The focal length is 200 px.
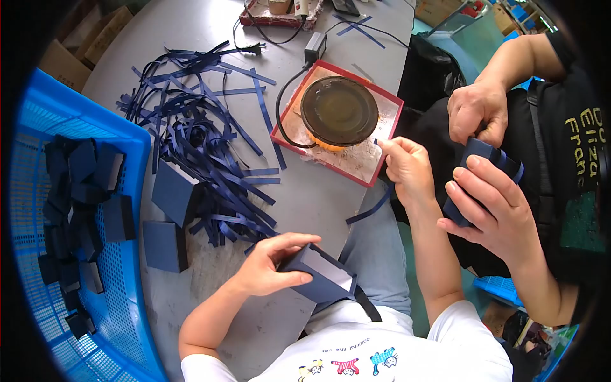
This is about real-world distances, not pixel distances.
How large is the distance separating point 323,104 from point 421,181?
0.174m

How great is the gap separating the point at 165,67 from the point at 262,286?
559 mm

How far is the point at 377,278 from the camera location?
40.7cm

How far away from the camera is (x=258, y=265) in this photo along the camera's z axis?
245 mm

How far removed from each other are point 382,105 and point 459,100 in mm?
215

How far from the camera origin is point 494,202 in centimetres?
12.2

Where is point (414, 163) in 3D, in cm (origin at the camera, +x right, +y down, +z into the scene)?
(13.4, -4.2, 23.6)

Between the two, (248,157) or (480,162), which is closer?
(480,162)

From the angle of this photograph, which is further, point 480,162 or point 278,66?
point 278,66

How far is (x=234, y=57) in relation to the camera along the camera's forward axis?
340mm

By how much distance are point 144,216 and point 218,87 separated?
31.4 centimetres

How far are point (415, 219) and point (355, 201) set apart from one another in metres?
0.114

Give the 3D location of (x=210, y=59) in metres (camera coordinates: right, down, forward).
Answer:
(-0.241, -0.314, 0.329)

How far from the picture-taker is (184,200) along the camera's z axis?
265mm

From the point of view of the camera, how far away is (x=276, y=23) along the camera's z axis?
1.082 ft

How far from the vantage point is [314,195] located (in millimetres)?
339

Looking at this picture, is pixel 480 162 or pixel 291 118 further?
pixel 291 118

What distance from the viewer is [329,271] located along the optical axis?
258 millimetres

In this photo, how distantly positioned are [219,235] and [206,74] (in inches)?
13.73

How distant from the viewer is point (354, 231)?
17.31 inches

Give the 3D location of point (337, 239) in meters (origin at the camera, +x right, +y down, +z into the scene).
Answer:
(0.042, 0.078, 0.338)
